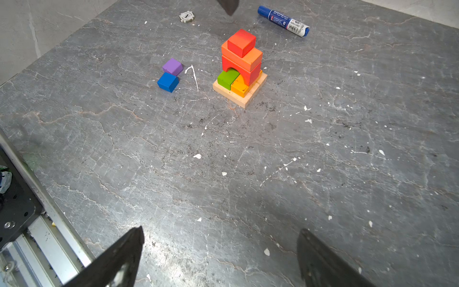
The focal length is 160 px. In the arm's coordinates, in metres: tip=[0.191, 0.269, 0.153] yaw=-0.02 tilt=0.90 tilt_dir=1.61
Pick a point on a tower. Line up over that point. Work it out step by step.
Tower: at (240, 67)
Where the gripper would land: (226, 227)
Gap right in the image ≈ 0.032 m
Gap up in the image ≈ 0.216 m
Image right, in the arm's axes = (cos(yaw), sin(yaw)) = (cos(-0.02), sin(-0.02)) = (1.000, -0.020)
Image up, in the arm's axes = (-sin(yaw), cos(yaw)) = (0.020, 1.000)
Move = gap right * image right + gap up * image up = 0.032 * (1.000, -0.020) + 0.216 * (0.020, 1.000) = (0.036, 0.215) m
Target = tip + move = (0.191, 0.269) + (0.036, 0.215) = (0.227, 0.484) m
Length of the move = sqrt(0.036^2 + 0.215^2) = 0.218 m
Lined up already (within 0.02 m)? 0.218 >= 0.02, so no
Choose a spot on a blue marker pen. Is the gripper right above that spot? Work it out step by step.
Blue marker pen: at (282, 20)
Where the gripper would land: (226, 227)
Gap right in the image ≈ 0.136 m
Gap up in the image ≈ 0.383 m
Image right, in the arm's axes = (cos(yaw), sin(yaw)) = (cos(-0.02), sin(-0.02)) = (1.000, -0.020)
Image up, in the arm's axes = (-sin(yaw), cos(yaw)) = (0.020, 1.000)
Move = gap right * image right + gap up * image up = 0.136 * (1.000, -0.020) + 0.383 * (0.020, 1.000) = (0.144, 0.380) m
Target = tip + move = (0.191, 0.269) + (0.144, 0.380) = (0.335, 0.649) m
Length of the move = sqrt(0.144^2 + 0.380^2) = 0.406 m
Lined up (within 0.02 m)? 0.406 >= 0.02, so no
